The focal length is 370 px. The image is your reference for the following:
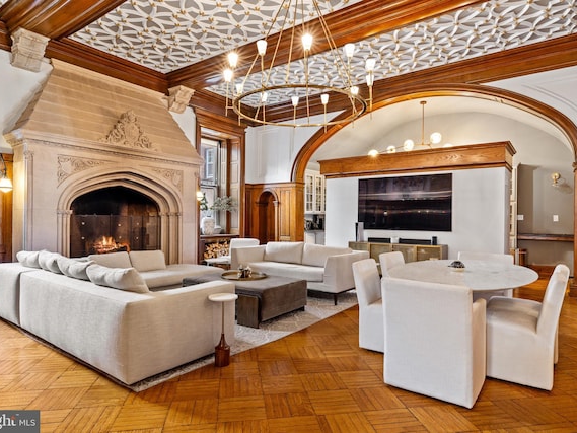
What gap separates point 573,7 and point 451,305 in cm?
435

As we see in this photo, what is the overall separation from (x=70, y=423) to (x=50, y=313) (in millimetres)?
1338

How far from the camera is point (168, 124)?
21.6ft

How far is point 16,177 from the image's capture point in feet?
16.1

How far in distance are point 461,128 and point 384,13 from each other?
5.51 metres

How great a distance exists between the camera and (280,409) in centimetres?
231

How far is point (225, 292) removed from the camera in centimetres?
318

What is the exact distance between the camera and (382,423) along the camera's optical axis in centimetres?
215

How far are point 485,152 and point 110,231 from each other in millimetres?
6273

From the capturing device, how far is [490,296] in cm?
366

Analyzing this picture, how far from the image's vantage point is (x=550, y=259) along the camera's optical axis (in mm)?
7644

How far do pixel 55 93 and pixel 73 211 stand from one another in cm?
172

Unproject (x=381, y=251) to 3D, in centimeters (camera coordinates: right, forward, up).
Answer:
(174, 692, -66)

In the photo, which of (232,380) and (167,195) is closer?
(232,380)

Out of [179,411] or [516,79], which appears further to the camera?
[516,79]

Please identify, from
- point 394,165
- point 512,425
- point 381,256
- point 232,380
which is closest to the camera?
point 512,425

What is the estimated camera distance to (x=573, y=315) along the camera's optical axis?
14.2ft

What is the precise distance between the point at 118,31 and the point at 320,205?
6.61 m

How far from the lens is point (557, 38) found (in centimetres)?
512

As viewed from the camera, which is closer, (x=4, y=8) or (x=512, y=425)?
(x=512, y=425)

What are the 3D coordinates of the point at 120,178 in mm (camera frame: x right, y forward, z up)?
(-2620, 5838, 584)

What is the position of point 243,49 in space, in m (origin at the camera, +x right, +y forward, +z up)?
(-0.65, 5.46, 2.45)

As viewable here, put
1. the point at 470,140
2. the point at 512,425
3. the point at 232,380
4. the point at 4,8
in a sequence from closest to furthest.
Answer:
the point at 512,425, the point at 232,380, the point at 4,8, the point at 470,140
